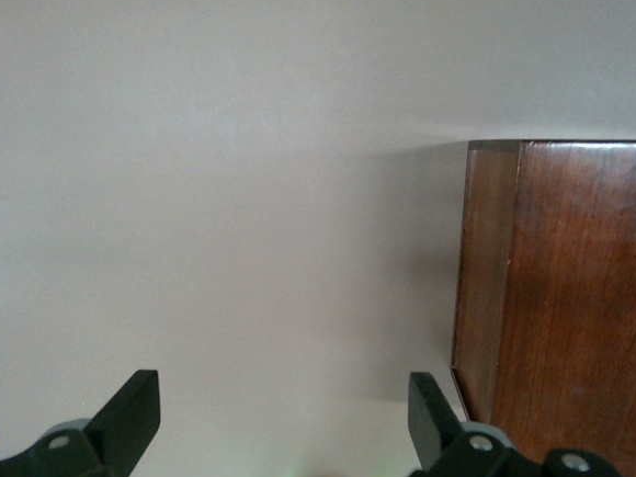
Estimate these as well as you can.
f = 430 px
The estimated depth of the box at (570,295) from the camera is 0.40 m.
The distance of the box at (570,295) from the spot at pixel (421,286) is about 0.25 m.
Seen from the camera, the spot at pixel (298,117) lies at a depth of 0.60 m.
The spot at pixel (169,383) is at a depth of 0.72 m.
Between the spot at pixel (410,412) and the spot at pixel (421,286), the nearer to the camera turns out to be the spot at pixel (410,412).
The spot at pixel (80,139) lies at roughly 0.65 m from the camera.
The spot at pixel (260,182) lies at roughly 0.63 m from the camera.
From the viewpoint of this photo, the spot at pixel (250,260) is 0.66 m away.
